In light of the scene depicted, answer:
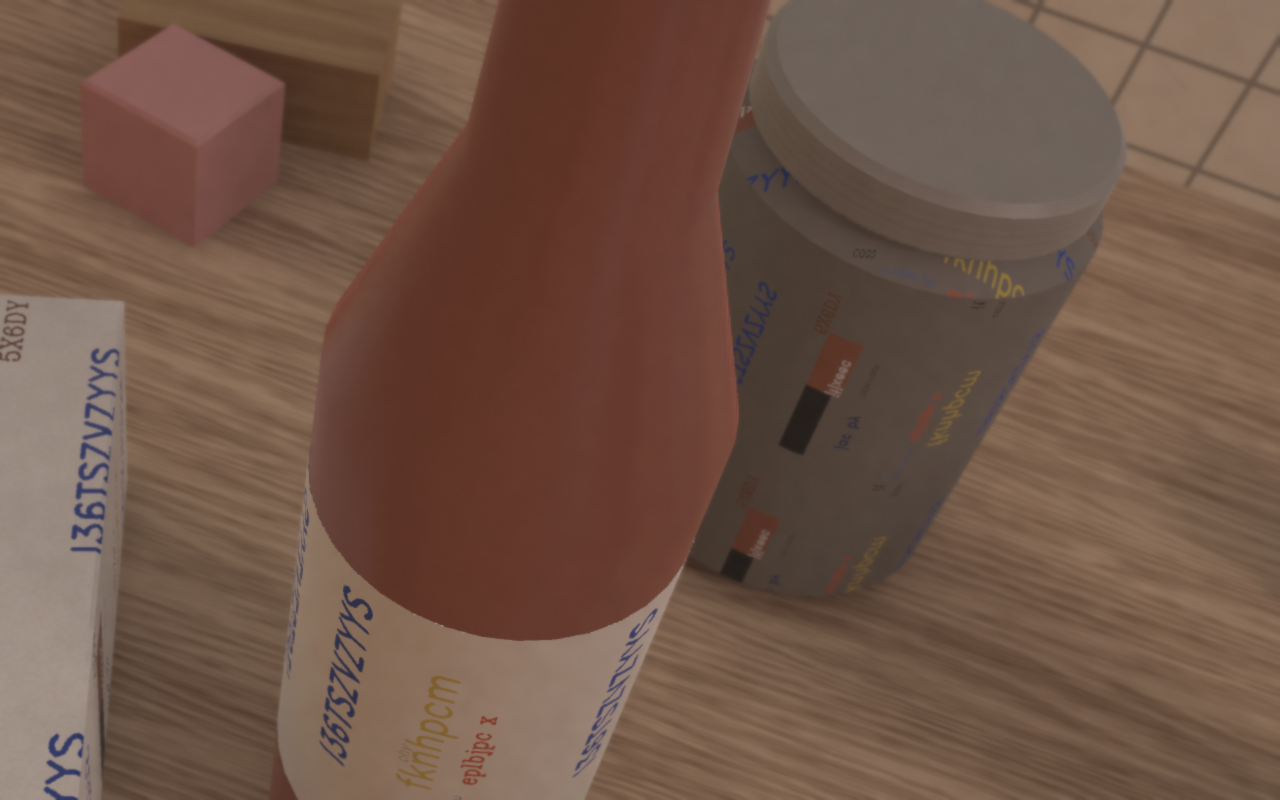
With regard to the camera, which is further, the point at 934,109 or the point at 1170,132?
the point at 1170,132

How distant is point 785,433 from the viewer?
0.334 meters

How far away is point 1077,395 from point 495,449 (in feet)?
0.991

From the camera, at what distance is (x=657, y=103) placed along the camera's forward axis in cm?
16.7

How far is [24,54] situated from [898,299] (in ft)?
0.936

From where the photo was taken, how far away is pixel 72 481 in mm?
282

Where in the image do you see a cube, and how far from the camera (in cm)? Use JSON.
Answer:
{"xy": [181, 133], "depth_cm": 38.7}

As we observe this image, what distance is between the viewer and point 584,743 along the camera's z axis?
251mm

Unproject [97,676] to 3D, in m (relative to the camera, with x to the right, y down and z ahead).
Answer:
(-0.098, 0.050, 0.278)

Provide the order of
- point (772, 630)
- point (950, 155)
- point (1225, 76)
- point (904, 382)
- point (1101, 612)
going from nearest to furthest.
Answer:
1. point (950, 155)
2. point (904, 382)
3. point (772, 630)
4. point (1101, 612)
5. point (1225, 76)

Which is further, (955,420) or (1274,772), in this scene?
(1274,772)

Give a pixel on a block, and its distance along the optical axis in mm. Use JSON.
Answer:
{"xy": [298, 50], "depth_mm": 430}

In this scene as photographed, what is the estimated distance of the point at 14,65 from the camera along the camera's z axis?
0.445 meters

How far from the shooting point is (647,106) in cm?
16.7

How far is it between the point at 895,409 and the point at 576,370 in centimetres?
15.0

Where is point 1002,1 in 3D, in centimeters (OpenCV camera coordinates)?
(16.5, -18.2, 70.2)

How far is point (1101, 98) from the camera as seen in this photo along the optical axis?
0.323 m

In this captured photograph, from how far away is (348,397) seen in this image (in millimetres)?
202

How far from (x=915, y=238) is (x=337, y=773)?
5.67 inches
